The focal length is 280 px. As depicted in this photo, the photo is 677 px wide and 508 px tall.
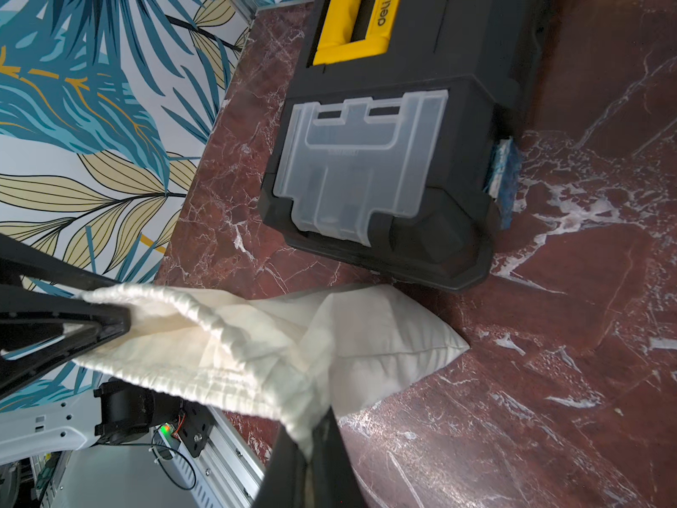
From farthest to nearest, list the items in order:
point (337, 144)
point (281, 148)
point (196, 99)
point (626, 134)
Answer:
1. point (196, 99)
2. point (626, 134)
3. point (281, 148)
4. point (337, 144)

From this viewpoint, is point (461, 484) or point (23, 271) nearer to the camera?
point (23, 271)

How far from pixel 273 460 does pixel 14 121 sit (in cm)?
68.4

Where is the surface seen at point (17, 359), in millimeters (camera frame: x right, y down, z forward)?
(-168, 52, 132)

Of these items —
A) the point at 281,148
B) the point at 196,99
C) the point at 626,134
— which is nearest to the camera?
the point at 281,148

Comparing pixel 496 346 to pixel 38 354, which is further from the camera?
pixel 496 346

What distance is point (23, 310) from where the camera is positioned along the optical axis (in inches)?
4.62

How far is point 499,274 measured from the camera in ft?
1.077

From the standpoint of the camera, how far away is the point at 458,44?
197mm

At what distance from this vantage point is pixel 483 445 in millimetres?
309

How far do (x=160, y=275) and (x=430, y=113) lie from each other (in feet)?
2.157

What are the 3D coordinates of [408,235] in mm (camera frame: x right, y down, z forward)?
(45, -12, 195)

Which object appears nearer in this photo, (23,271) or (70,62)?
(23,271)

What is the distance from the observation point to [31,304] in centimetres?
12.1

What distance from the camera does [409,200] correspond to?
194 millimetres

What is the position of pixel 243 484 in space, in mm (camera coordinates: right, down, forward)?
(-147, 328, 425)

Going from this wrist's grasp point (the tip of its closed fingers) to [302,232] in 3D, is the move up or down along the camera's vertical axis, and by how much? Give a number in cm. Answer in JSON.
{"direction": "up", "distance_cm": 6.8}

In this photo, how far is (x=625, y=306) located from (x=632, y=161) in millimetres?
126

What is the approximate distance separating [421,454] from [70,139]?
0.740 metres

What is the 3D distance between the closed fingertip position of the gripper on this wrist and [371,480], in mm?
326

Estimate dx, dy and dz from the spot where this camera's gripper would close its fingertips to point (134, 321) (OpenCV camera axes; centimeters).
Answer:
(-10.4, -1.4, 5.3)

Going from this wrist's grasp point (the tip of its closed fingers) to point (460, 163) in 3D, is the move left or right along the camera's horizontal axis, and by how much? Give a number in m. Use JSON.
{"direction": "right", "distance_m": 0.086}

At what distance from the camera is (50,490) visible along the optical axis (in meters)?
0.671

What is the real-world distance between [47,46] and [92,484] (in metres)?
0.838

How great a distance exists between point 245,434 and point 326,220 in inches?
15.34

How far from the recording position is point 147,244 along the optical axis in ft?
2.186

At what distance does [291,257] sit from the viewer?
0.458 meters
